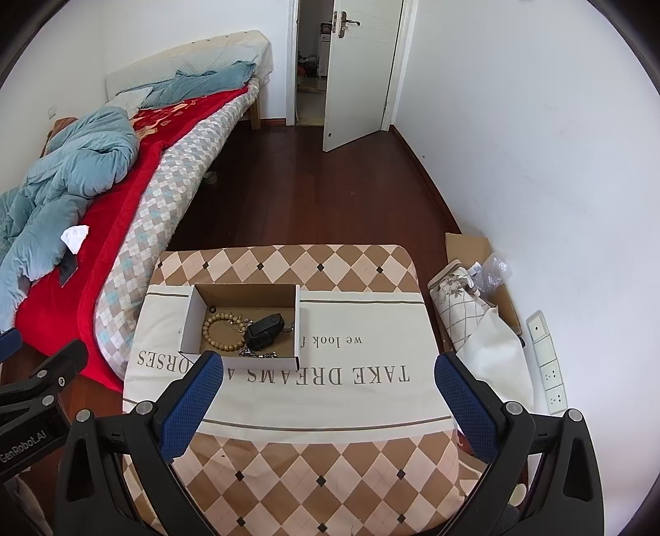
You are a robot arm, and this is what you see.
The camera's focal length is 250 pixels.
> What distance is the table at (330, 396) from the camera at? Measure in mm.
366
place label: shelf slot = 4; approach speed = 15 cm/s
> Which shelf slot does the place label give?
The place label gives shelf slot 4.
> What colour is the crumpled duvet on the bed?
Light blue
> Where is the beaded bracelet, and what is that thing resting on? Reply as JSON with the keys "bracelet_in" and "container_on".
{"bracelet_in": "open box", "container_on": "table"}
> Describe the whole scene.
A bedroom with white walls and a dark reddish-brown floor is seen from above a table with a patterned cover. A bed with rumpled bedding stands on the left, and a white door is partly open at the back. Black gripper fingers with blue pads reach in from the bottom of the view.
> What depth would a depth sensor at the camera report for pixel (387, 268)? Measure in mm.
518
